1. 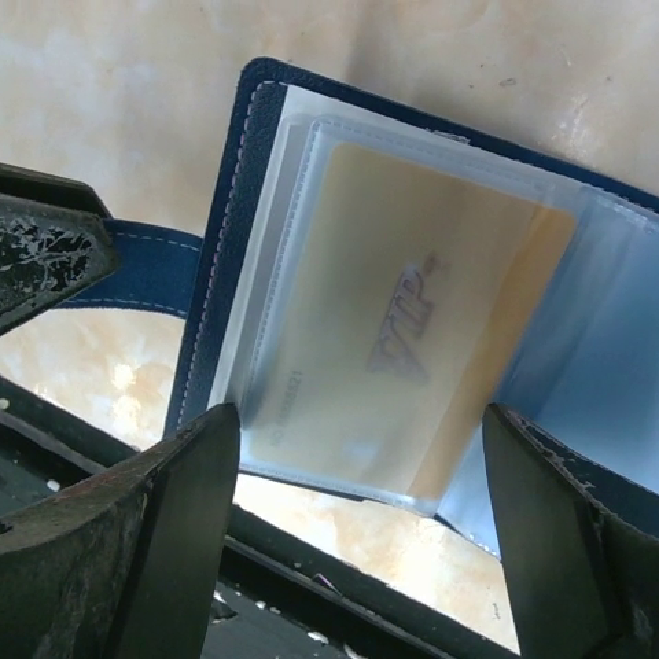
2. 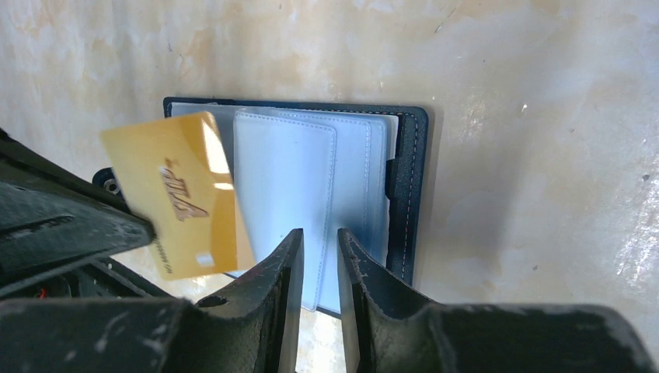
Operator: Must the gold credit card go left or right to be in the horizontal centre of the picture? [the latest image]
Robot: right
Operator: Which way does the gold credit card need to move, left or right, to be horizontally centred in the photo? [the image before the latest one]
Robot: left
